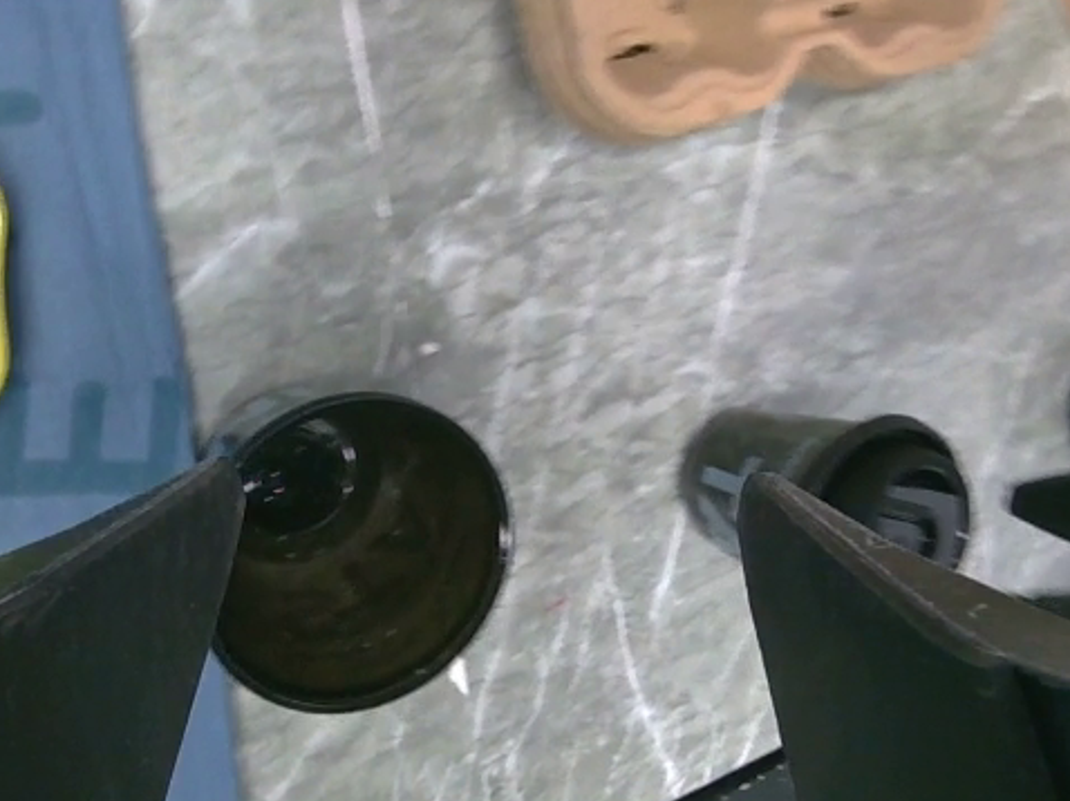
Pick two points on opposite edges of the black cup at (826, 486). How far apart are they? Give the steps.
Real size ≈ 12.2 cm
Endpoints: (681, 479), (967, 494)
Apparent size = √((967 − 681)² + (494 − 479)²) = 286 px
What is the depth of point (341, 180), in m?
0.318
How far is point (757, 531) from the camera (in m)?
0.137
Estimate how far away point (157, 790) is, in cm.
11.8
